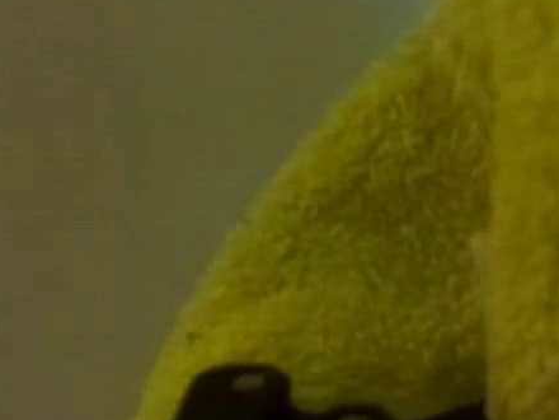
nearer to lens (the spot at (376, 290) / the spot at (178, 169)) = The spot at (376, 290)
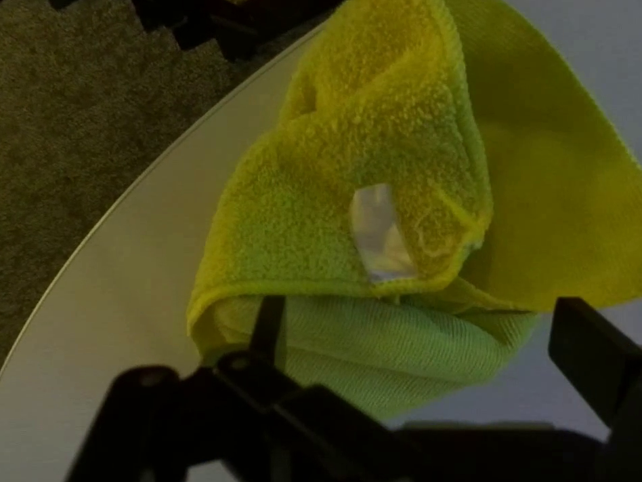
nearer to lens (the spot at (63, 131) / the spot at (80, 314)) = The spot at (80, 314)
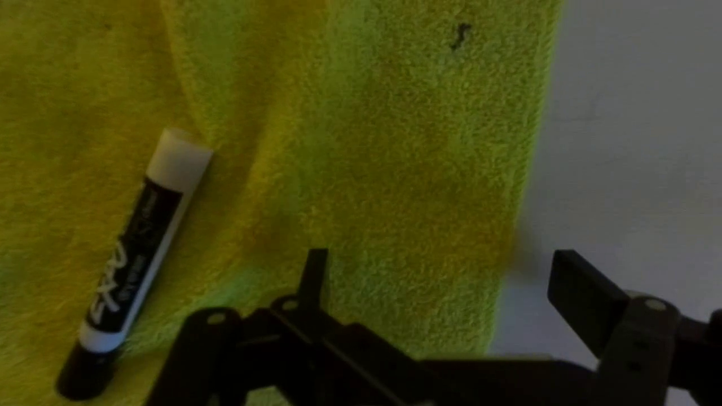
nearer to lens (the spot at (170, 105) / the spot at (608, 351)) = The spot at (608, 351)
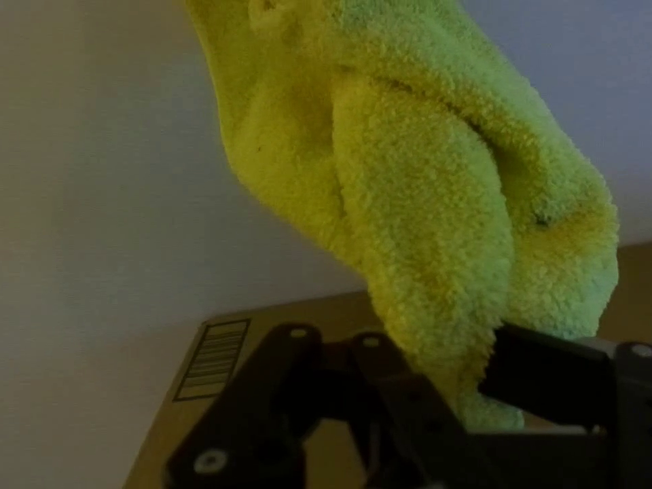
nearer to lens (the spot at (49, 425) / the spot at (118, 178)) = The spot at (118, 178)
